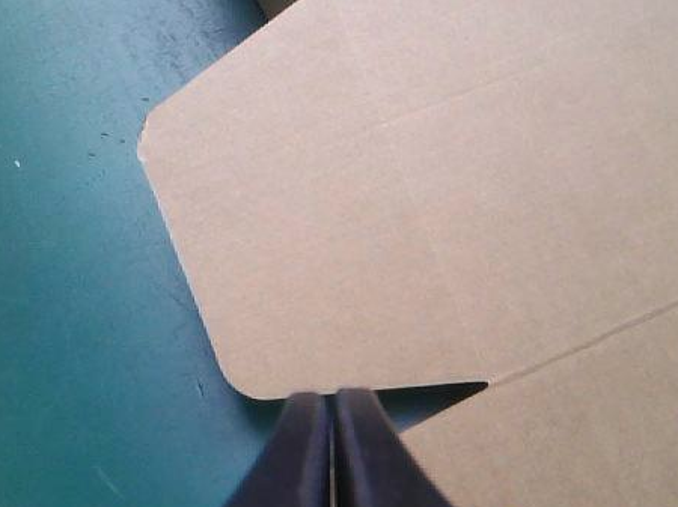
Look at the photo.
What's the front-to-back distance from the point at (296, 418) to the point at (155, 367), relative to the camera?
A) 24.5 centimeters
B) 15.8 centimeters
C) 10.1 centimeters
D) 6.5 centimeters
A) 24.5 centimeters
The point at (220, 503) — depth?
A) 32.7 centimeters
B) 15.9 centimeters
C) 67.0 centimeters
A) 32.7 centimeters
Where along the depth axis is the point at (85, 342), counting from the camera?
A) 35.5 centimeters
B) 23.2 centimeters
A) 35.5 centimeters
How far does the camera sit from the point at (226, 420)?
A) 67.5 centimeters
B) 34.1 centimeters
B) 34.1 centimeters
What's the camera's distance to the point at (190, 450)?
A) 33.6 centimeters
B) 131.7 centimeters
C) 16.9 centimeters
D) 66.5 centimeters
A) 33.6 centimeters
